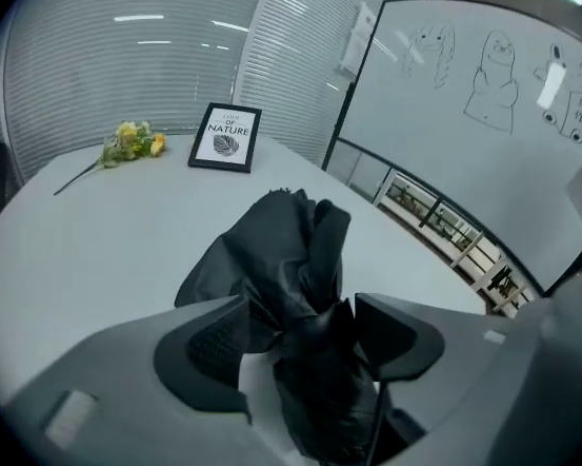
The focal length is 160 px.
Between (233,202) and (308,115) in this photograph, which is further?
(308,115)

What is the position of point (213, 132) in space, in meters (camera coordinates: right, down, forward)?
(-0.210, -0.258, 0.351)

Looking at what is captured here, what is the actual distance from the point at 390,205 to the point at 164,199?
2.698m

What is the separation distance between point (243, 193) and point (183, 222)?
0.420ft

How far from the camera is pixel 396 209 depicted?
7.180 feet

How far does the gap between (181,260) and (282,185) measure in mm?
264

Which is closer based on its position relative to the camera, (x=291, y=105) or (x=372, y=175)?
(x=291, y=105)

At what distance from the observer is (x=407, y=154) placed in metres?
0.508

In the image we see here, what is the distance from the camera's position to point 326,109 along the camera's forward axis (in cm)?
81.4

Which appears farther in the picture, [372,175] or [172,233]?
[372,175]

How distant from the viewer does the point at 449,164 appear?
0.380 m

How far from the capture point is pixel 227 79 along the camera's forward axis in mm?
485

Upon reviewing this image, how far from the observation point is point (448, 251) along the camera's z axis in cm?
185.5

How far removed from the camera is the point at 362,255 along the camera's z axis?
238 millimetres

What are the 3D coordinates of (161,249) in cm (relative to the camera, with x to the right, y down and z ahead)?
(-16.5, 2.3, 17.6)

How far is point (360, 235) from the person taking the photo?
0.276 m

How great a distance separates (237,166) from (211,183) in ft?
0.299

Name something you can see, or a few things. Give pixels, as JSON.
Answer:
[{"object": "umbrella", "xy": [286, 258]}]
